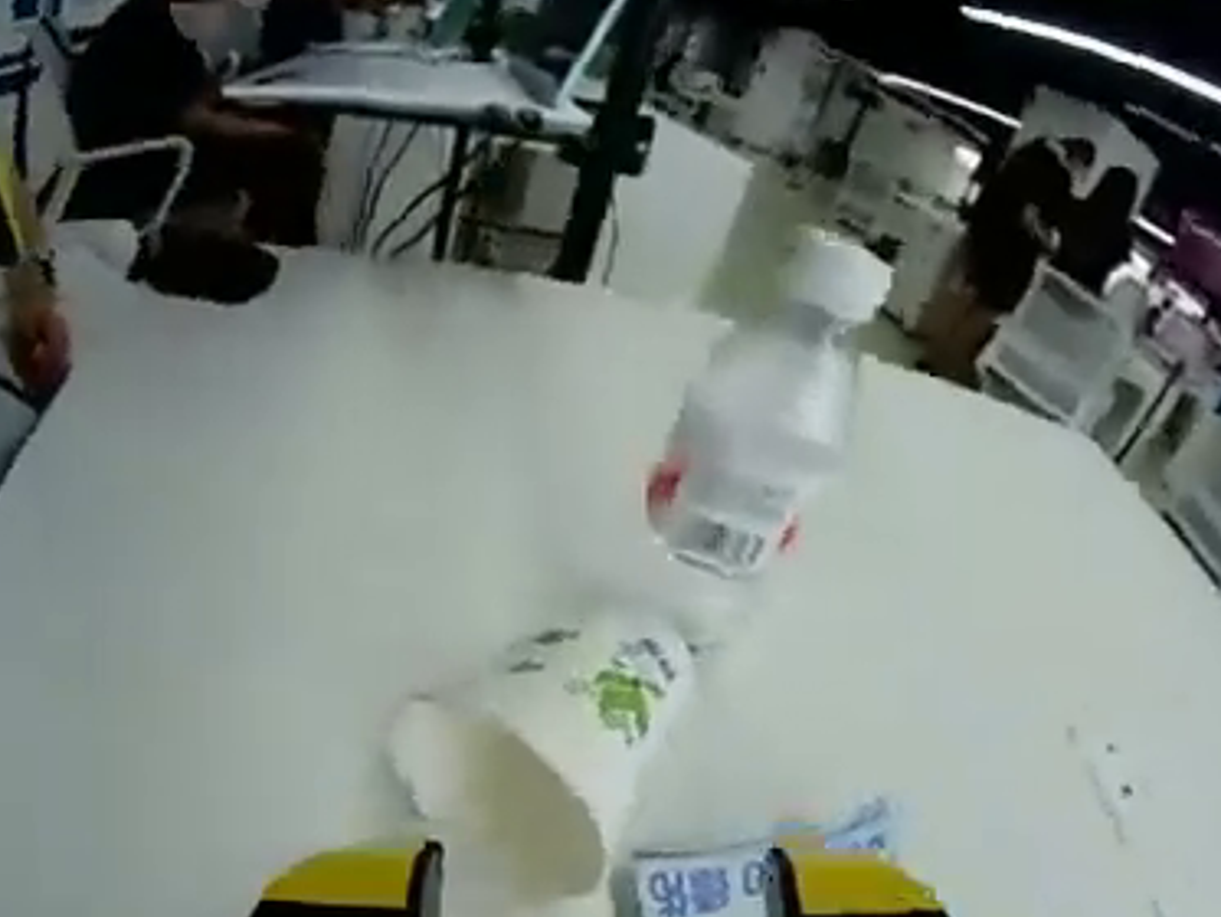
gripper aperture needed for the bottle in cm? Leave out the unit. -> 5.2
distance camera the paper cup
Use cm. Leave out the unit. -> 17.5
How much is the distance from the bottle at pixel (754, 443) to the paper cup at pixel (581, 715) in cm? Leave out the unit. -> 10.0
Range to the bottle in cm? Leave out the unit. -> 21.2
